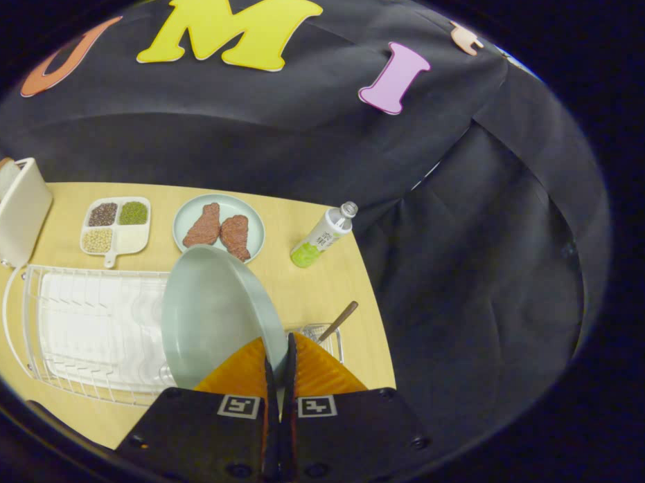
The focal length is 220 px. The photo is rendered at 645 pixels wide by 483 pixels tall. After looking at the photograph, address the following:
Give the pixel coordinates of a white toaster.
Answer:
(16, 211)

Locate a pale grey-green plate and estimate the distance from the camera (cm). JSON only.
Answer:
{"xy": [212, 315], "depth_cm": 18.7}

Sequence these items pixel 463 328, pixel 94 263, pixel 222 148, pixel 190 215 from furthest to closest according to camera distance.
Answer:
1. pixel 463 328
2. pixel 222 148
3. pixel 190 215
4. pixel 94 263

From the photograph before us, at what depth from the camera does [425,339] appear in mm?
827

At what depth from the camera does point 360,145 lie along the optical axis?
66.7cm

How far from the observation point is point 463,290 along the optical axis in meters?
0.732

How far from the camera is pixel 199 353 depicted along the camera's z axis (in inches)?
6.94

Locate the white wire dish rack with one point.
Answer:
(91, 329)

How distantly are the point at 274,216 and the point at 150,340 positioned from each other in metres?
0.469

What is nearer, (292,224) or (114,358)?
(114,358)

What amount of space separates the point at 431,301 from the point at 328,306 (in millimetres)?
581

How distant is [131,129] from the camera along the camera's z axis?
0.324 meters

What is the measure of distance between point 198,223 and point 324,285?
342mm

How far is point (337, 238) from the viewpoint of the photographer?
17.32 inches

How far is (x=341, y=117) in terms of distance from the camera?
54.7 centimetres

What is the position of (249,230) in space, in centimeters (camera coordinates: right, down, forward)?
(-17.0, -3.2, 50.8)

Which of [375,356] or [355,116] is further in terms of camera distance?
[355,116]

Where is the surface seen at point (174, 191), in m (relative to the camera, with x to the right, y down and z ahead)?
(-0.390, -0.162, 0.490)

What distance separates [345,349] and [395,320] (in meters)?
0.614

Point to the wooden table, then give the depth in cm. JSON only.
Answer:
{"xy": [319, 284], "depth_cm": 53.5}

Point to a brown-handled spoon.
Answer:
(339, 320)

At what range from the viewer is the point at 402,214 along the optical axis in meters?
0.974
